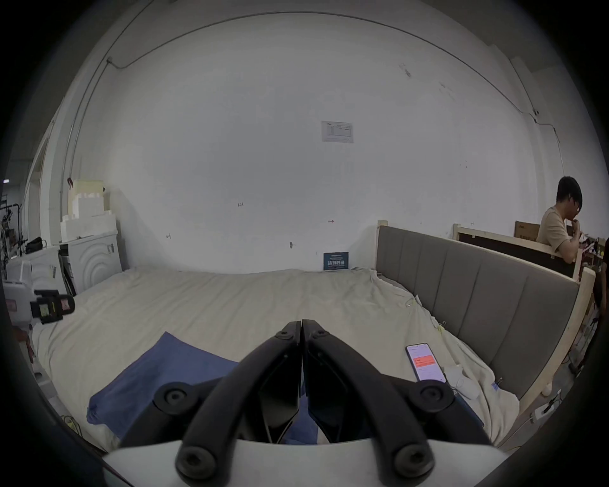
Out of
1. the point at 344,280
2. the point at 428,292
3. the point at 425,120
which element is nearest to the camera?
the point at 428,292

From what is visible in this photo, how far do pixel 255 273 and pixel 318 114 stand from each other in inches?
46.66

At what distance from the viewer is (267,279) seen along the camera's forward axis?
3.424 feet

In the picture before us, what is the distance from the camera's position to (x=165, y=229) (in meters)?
1.140

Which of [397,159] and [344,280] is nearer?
[344,280]

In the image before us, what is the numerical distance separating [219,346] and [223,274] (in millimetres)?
710

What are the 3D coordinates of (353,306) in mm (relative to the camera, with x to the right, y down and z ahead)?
(203, 259, 700)

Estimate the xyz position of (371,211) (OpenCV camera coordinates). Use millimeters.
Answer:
(467, -228, 1201)

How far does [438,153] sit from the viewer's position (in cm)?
112.8

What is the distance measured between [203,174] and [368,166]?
116.5cm

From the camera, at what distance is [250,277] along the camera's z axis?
1.075 meters

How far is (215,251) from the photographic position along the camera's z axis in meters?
1.191

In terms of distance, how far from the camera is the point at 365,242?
48.67 inches

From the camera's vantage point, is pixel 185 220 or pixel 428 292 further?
pixel 185 220

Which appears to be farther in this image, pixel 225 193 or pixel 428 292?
pixel 225 193

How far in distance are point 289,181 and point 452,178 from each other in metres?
1.406

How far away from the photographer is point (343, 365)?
61mm

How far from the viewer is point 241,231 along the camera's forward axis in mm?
1178

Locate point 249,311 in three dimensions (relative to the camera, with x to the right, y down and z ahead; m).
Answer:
(-0.226, 0.277, 0.686)

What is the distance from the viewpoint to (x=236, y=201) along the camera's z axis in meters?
1.142

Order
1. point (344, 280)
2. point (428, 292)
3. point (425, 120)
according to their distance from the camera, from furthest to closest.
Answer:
point (425, 120) → point (344, 280) → point (428, 292)

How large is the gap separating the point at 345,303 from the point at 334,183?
2.589ft

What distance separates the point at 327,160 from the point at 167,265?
1.472 meters
